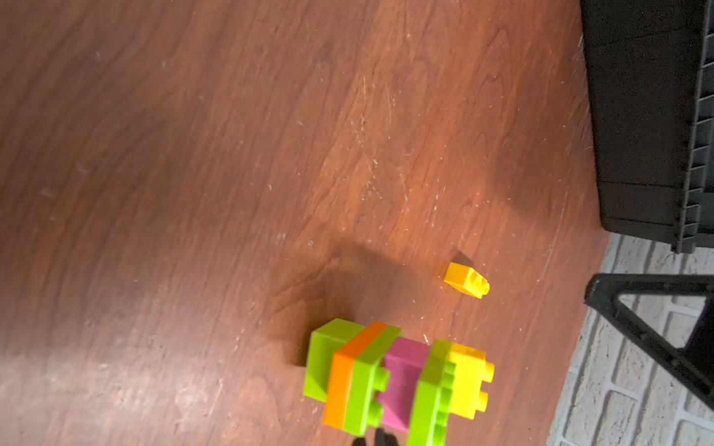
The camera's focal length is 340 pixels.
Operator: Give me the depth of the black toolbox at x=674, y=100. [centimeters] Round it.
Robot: Approximately 34 centimetres.
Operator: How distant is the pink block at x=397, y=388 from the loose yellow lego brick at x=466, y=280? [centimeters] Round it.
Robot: Around 13 centimetres, point to point.
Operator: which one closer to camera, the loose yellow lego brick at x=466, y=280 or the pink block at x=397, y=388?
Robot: I'd say the pink block.
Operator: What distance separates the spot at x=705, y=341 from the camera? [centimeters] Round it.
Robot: It's 17 centimetres away.
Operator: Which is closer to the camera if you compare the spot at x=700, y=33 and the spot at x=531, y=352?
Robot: Closer: the spot at x=700, y=33
